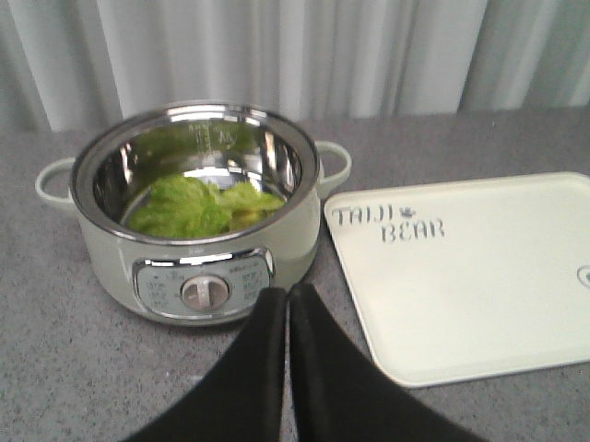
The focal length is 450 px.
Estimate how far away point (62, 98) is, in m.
0.72
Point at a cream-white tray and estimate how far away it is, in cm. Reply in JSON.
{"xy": [467, 272], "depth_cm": 50.7}
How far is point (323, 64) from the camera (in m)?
0.74
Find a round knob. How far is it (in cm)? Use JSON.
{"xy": [204, 292], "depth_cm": 37.2}
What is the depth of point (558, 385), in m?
0.41
